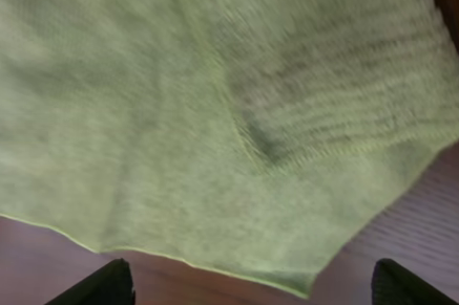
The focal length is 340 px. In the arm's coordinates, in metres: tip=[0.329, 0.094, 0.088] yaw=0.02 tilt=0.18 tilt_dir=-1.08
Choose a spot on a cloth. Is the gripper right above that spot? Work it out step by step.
Cloth: at (192, 118)
Where the gripper would land: (232, 120)
Gap right in the image ≈ -0.020 m
Gap up in the image ≈ 0.001 m
Image right, in the arm's axes = (cos(yaw), sin(yaw)) = (cos(0.02), sin(0.02)) = (1.000, 0.020)
Image up, in the arm's axes = (-sin(yaw), cos(yaw)) = (-0.020, 1.000)
Move = gap right × image right + gap up × image up = -0.020 × (1.000, 0.020) + 0.001 × (-0.020, 1.000) = (-0.020, 0.001) m
Goal = tip + move = (0.329, 0.094) + (-0.020, 0.001) = (0.309, 0.095) m
Length of the move = √((-0.020)² + 0.001²) = 0.02002 m
Lined up (within 0.02 m)? 0.02002 ≥ 0.02, so no
